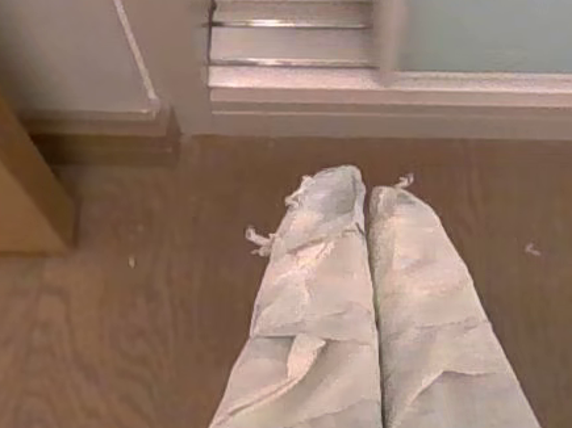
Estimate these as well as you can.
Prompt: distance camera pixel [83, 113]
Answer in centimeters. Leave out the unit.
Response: 76.6

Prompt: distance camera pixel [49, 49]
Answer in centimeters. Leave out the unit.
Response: 67.3

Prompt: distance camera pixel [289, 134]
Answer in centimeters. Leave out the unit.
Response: 82.7

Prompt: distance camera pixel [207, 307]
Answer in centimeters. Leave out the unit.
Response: 76.2

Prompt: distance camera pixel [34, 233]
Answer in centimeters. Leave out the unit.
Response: 72.1

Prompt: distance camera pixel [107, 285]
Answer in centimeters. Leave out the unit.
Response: 77.4

